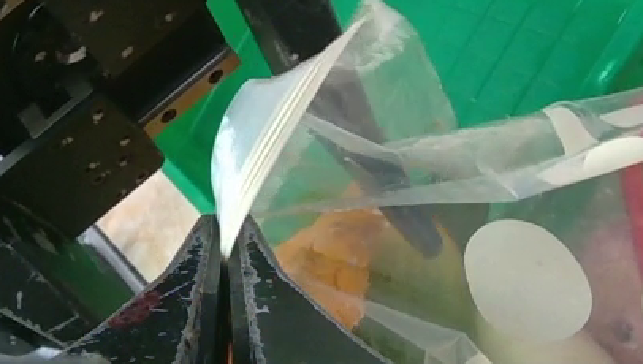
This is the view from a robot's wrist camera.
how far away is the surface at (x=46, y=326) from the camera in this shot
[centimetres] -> about 16.7 cm
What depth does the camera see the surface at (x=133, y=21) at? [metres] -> about 0.164 m
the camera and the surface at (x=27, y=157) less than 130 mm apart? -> no
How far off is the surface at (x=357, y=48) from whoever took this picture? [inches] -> about 6.9 in
